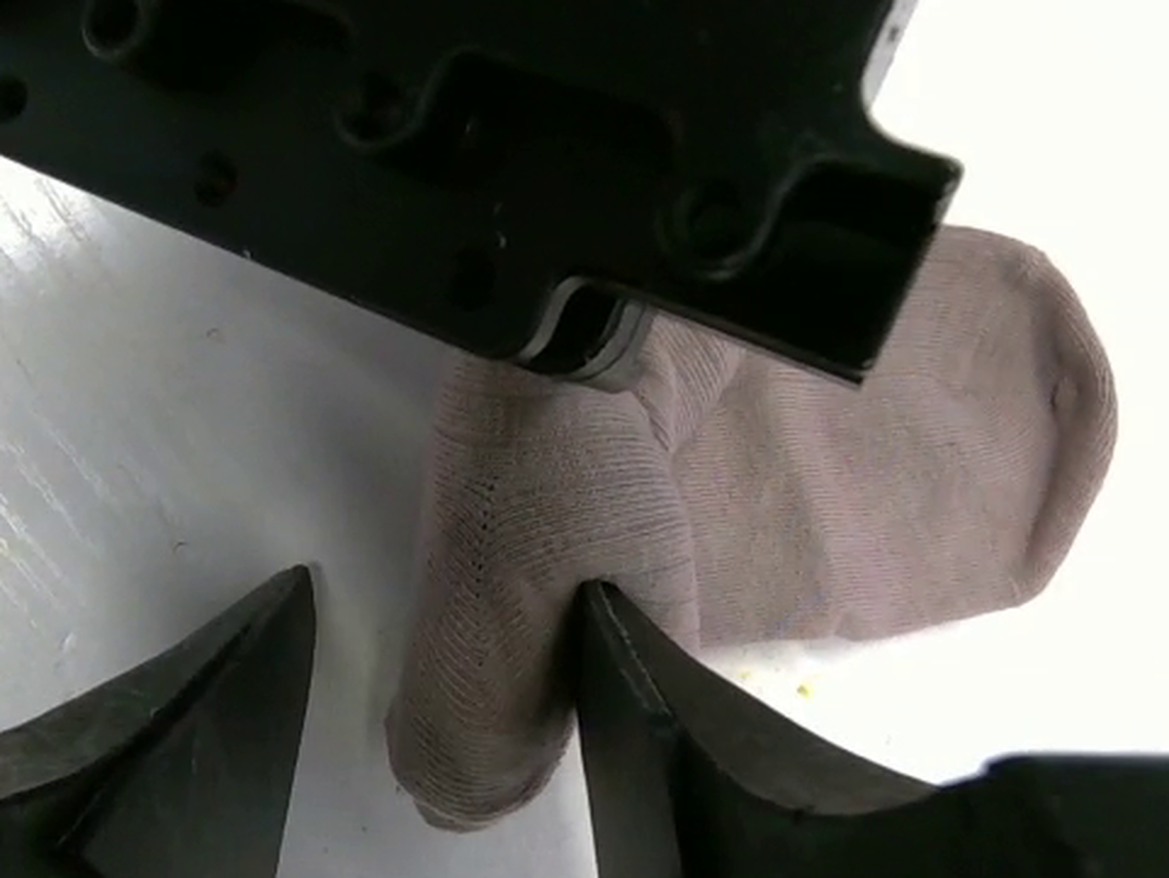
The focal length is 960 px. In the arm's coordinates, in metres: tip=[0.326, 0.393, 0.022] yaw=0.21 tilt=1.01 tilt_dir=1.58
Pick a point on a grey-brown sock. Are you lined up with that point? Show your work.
Grey-brown sock: at (764, 502)
Spot straight below the gripper: (440, 597)
Gap right in the image: about 0.060 m
Gap up in the image: about 0.017 m
Image right, in the arm's axes = (cos(yaw), sin(yaw)) = (cos(0.21), sin(0.21)) = (0.978, 0.208)
Image up, in the arm's axes = (-sin(yaw), cos(yaw)) = (-0.208, 0.978)
Move = gap right * image right + gap up * image up = 0.060 * (0.978, 0.208) + 0.017 * (-0.208, 0.978) = (0.055, 0.029) m
New position = tip + move = (0.326, 0.393) + (0.055, 0.029) = (0.381, 0.422) m
Length of the move = sqrt(0.055^2 + 0.029^2) = 0.062 m
Lined up (within 0.02 m)? 0.062 >= 0.02, so no
